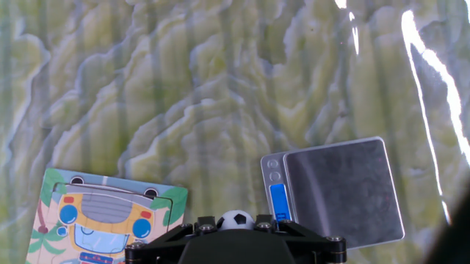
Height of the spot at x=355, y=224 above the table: 1.5 cm.
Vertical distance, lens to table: 34.5 cm.
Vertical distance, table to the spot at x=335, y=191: 1.5 cm.
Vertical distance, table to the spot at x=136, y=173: 0.0 cm.
